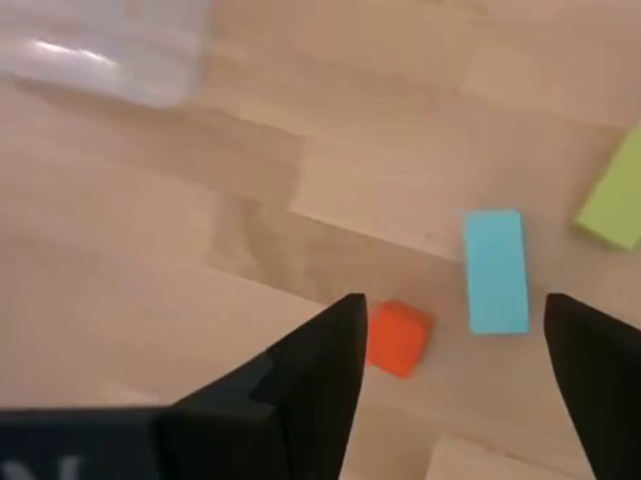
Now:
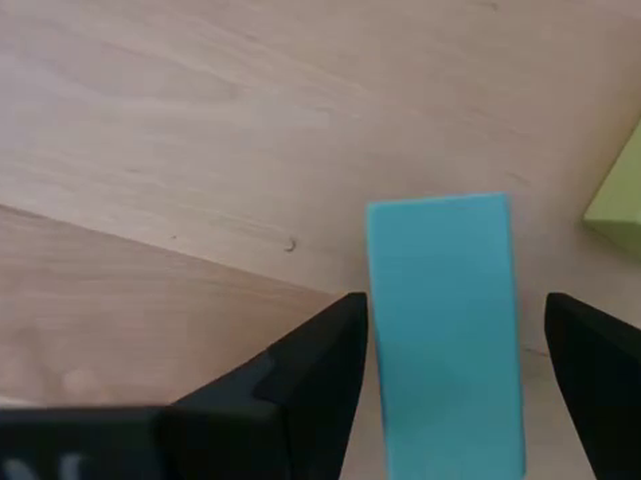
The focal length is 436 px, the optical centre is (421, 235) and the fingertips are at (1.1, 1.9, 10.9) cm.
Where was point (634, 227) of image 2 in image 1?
[583, 224]
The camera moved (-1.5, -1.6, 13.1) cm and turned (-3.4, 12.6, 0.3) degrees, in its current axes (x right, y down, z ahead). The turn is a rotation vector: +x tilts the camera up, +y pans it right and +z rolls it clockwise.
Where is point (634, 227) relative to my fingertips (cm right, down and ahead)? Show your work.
Match in image 1: (583, 224)
Lens distortion: small
Without the rotation = (583, 224) rotated by (3.4, -12.6, -0.3) degrees = (481, 199)
Shift in x = 481 − 634 = -153 px
Pixels from centre = 481 − 421 = 60 px
Depth = (focal length × move right − pixels from centre × move ahead) / shift = (436 × (-1.5) − 60 × 13.1) / (-153) = (-654 − 786) / (-153) = -1440 / (-153) = 9.4 cm
Right of the camera = (x − centre x) × depth / focal length = (634 − 421) × 9.4 / 436 = 4.6 cm
Down from the camera = (y − centre y) × depth / focal length = (227 − 235) × 9.4 / 436 = -0.2 cm
From the fingertips = (right, down, depth) − fingertips = (4.6, -0.2, 9.4) − (1.1, 1.9, 10.9) = (3.5, -2.1, -1.5) cm
Between the fingers? no
